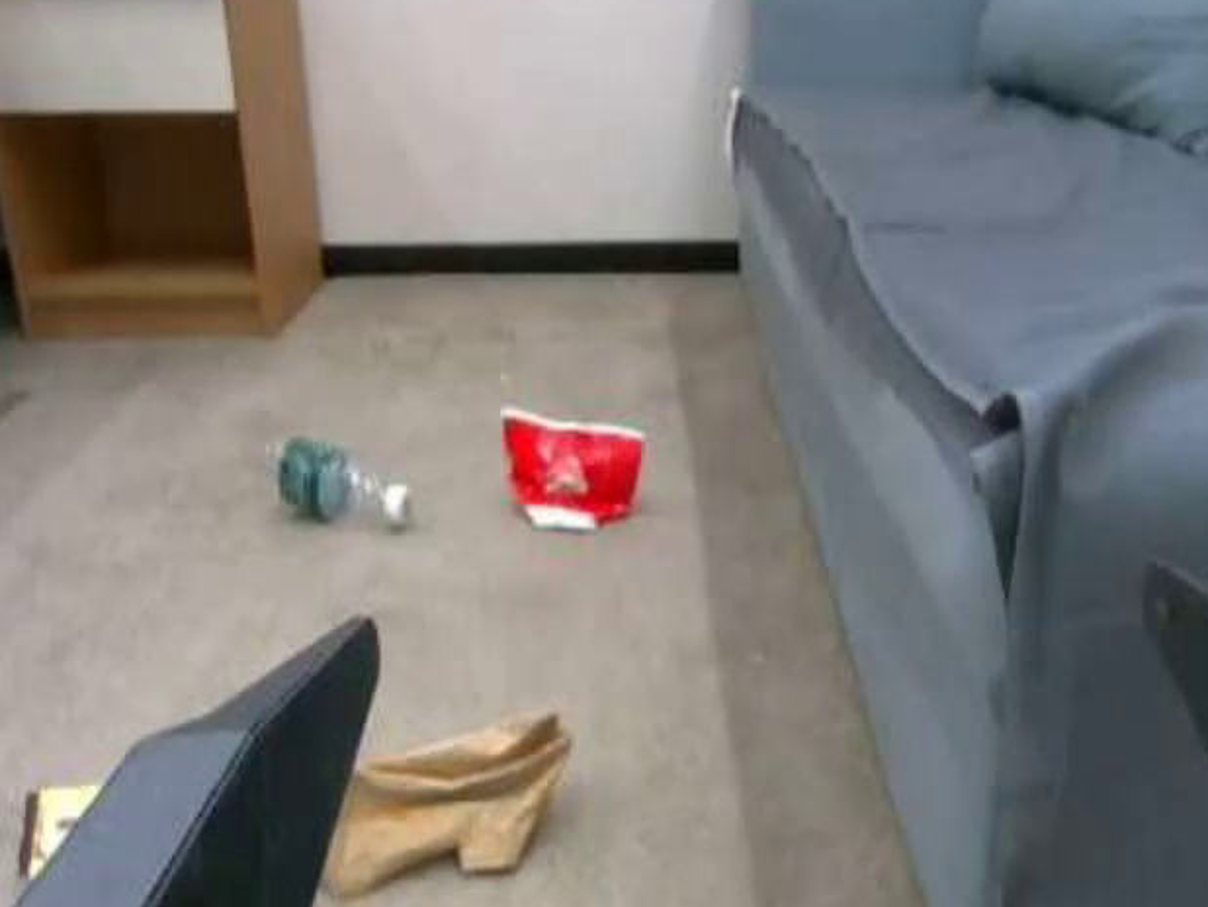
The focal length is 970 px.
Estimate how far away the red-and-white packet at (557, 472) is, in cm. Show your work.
Real size ≈ 14.5 cm
Edge pixels: (508, 465), (635, 485)
Size in the image = √((635 - 508)² + (485 - 465)²) = 129 px
Distance from the camera = focal length · real size / size in the image = 970 · 14.5 / 129 = 109.0 cm
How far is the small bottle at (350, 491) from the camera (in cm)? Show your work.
Real size ≈ 16.2 cm
Edge pixels: (273, 467), (411, 510)
Size in the image = √((411 - 273)² + (510 - 467)²) = 145 px
Distance from the camera = focal length · real size / size in the image = 970 · 16.2 / 145 = 108.4 cm
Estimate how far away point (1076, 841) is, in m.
0.435
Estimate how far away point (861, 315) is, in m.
0.699
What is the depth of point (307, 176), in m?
1.777
